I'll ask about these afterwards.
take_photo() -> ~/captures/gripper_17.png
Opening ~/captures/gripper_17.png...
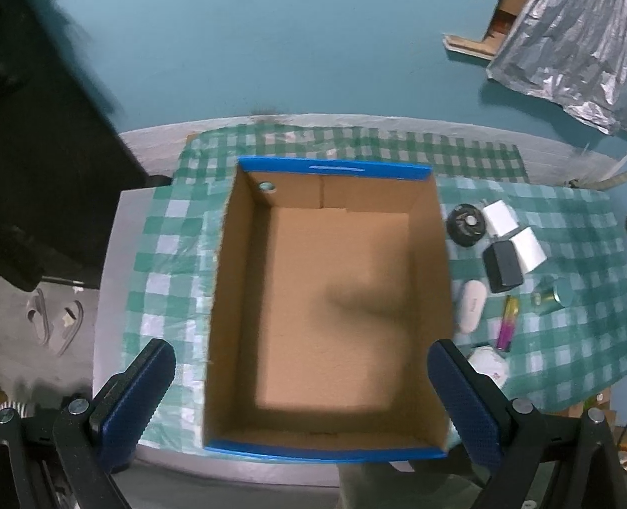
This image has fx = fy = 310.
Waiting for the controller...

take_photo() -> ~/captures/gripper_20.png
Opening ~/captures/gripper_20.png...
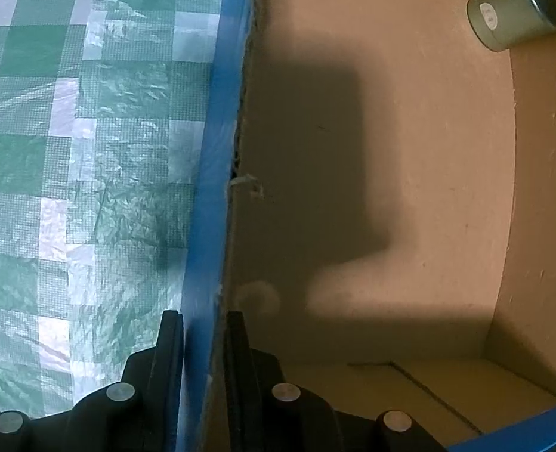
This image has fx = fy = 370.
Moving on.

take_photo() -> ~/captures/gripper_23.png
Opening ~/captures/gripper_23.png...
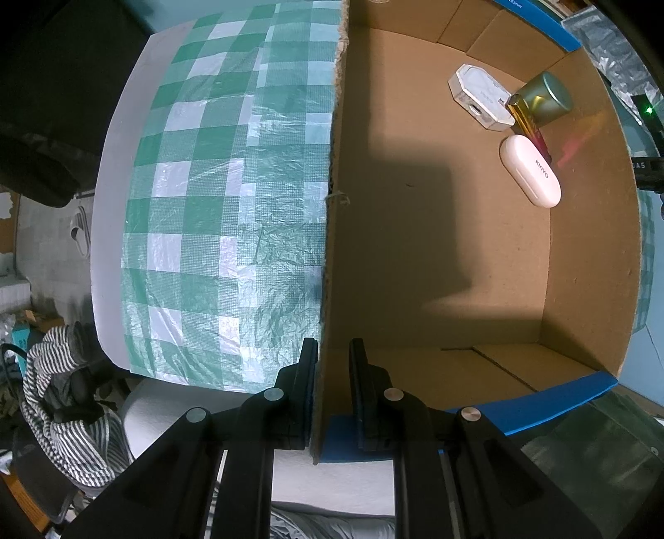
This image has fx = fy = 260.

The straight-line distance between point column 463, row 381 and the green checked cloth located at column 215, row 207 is 8.0 in.
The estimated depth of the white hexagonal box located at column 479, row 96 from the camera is 5.6 in.
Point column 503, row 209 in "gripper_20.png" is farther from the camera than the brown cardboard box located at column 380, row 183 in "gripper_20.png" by 1.3 in.
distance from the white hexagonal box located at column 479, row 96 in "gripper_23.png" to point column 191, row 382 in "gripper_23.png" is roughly 13.4 in
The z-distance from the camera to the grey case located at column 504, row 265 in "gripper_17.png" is 14.1 in.
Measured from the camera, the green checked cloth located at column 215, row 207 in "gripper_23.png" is 6.5 in away.
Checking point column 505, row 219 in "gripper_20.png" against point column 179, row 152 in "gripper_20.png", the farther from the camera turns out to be point column 505, row 219 in "gripper_20.png".
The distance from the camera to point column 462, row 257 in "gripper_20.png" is 8.4 in.
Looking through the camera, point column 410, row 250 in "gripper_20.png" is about 7.9 in away.
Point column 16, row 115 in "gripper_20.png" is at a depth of 5.3 in.
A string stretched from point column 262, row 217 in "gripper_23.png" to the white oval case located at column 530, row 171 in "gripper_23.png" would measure 8.6 in.
